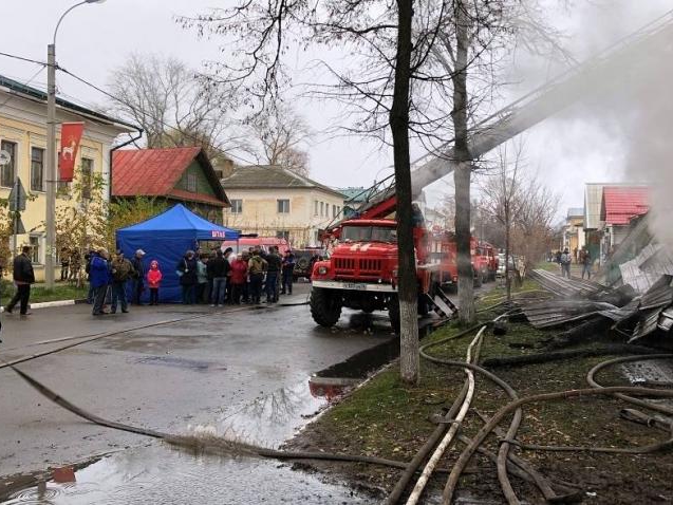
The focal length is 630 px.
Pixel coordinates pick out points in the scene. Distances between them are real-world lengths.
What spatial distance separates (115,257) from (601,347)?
11.8 m

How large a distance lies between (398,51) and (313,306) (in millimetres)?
7649

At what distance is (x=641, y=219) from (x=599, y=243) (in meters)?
25.7

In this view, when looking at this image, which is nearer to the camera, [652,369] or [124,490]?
[124,490]

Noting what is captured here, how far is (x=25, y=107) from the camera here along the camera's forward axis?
24.4 m

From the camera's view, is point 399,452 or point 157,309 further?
point 157,309

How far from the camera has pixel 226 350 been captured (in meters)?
10.3

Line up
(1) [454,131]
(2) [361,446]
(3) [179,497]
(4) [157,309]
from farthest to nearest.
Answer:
(4) [157,309], (1) [454,131], (2) [361,446], (3) [179,497]

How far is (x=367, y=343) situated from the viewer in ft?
39.1

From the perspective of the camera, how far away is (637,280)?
1223cm

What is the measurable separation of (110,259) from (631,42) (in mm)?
13263

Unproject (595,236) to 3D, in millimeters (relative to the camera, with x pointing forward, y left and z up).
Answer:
(41666, -17089, 1082)

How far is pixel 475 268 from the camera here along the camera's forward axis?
94.3 ft

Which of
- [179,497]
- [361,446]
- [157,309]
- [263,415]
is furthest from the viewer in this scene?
[157,309]

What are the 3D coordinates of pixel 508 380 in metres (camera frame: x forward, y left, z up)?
(7.36, -2.01, -1.50)

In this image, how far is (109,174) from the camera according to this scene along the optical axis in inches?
1137

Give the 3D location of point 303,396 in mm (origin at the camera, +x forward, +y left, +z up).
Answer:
(7436, 387, -1702)

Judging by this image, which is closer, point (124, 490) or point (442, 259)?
point (124, 490)

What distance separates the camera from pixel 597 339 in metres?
9.70

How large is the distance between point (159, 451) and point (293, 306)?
12968 millimetres

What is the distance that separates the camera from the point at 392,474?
14.7 ft

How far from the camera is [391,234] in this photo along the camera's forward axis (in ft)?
47.4

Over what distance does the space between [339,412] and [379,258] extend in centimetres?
730
